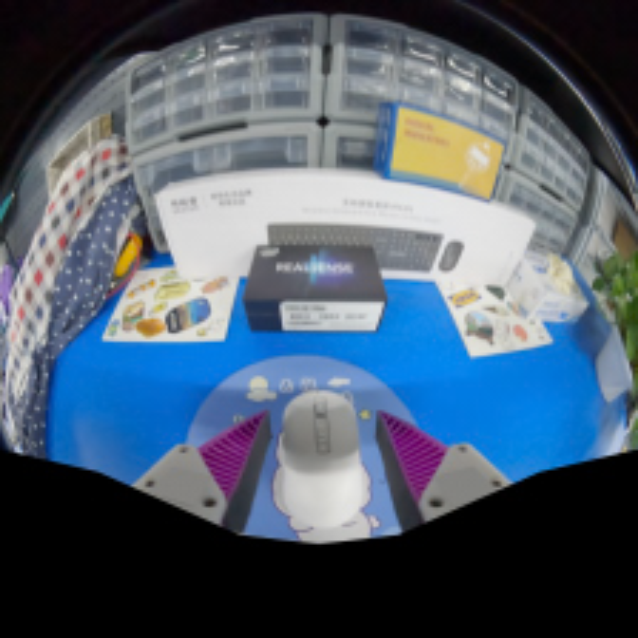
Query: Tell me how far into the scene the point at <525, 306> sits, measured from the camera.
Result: about 297 millimeters
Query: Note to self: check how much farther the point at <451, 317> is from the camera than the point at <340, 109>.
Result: about 82 millimeters
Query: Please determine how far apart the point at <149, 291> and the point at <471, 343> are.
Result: about 453 millimeters
